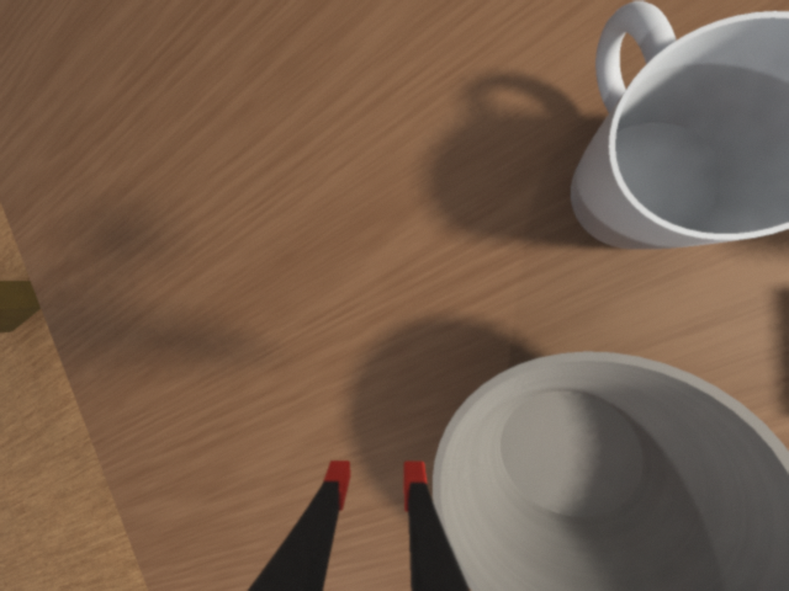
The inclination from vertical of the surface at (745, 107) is 3°.
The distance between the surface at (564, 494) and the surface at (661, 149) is 0.210 m.
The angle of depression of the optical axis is 73°.
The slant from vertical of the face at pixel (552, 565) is 32°.
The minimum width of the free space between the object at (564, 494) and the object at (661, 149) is 0.050 m.
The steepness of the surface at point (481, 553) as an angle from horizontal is 59°.
